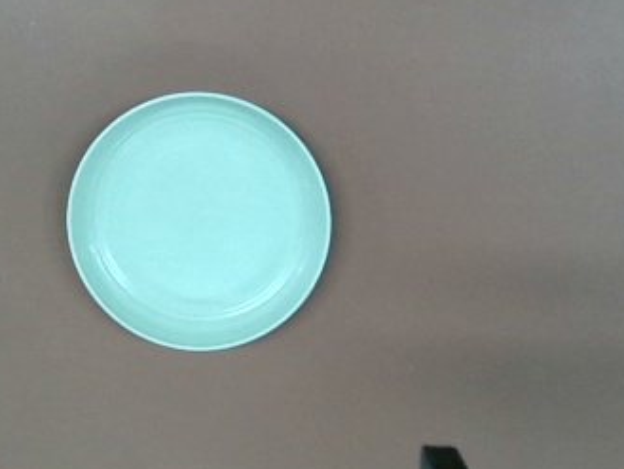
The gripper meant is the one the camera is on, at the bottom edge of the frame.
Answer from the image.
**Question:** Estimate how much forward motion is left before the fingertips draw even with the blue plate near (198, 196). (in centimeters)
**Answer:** 41.0 centimeters

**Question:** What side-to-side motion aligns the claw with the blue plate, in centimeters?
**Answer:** left by 3.2 centimeters

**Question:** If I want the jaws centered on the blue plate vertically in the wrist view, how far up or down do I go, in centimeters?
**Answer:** up by 1.1 centimeters

